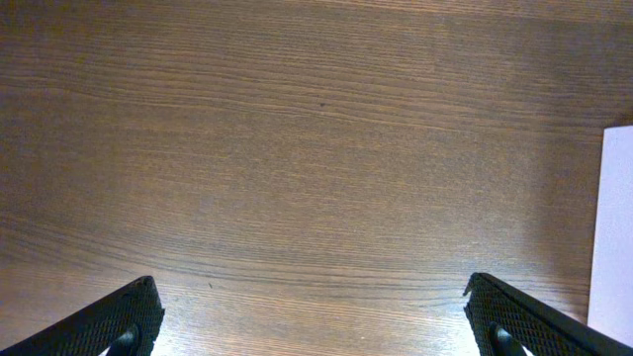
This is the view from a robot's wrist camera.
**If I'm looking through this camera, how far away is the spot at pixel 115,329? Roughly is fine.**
0.07 m.

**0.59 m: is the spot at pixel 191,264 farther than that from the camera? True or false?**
False.

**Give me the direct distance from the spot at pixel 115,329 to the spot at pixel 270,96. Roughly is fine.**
0.25 m.

